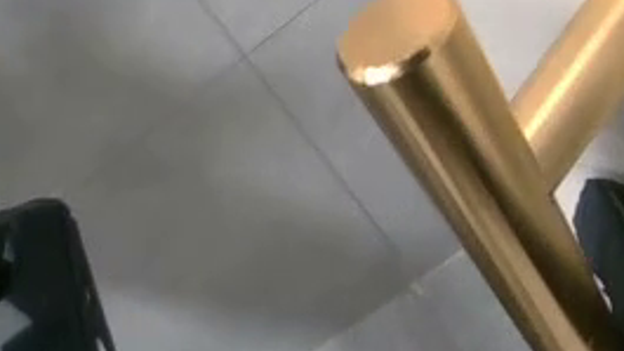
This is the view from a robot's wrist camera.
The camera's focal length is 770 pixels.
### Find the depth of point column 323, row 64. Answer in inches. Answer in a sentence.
In camera coordinates, point column 323, row 64 has a depth of 27.8 inches.

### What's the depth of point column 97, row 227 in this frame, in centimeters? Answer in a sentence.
Along the camera's viewing axis, point column 97, row 227 is 74.4 centimeters out.

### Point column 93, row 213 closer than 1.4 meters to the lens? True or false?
True.

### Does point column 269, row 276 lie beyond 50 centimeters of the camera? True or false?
True.

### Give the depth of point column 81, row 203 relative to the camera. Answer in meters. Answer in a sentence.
The camera is separated from point column 81, row 203 by 0.721 meters.

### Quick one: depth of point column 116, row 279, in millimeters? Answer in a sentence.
Seen from the camera, point column 116, row 279 lies at a depth of 791 millimeters.

